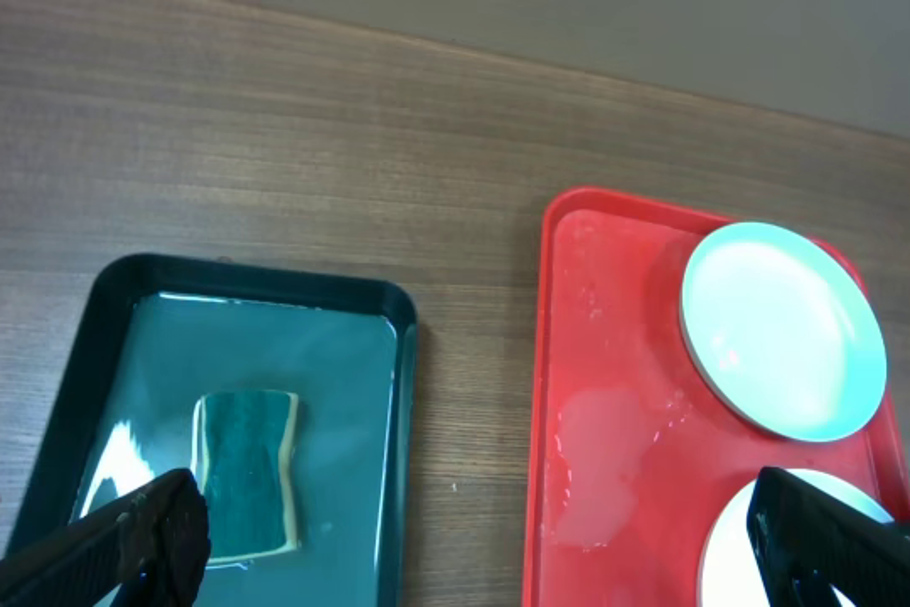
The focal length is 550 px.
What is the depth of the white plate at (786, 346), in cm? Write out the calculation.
Physical size ~ 18.3 cm
Edges: (697, 248), (869, 420)
Size in the image = sqrt((869 - 697)**2 + (420 - 248)**2) = 243 px
Distance = focal length * physical size / size in the image = 550 * 18.3 / 243 = 41.4 cm
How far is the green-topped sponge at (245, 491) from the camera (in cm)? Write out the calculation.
Physical size ~ 8.9 cm
Edges: (245, 392), (245, 560)
Size in the image = 560 - 392 = 168 px
Distance = focal length * physical size / size in the image = 550 * 8.9 / 168 = 29.1 cm
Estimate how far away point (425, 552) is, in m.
0.329
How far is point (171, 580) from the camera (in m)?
0.086
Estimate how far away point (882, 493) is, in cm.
41.3
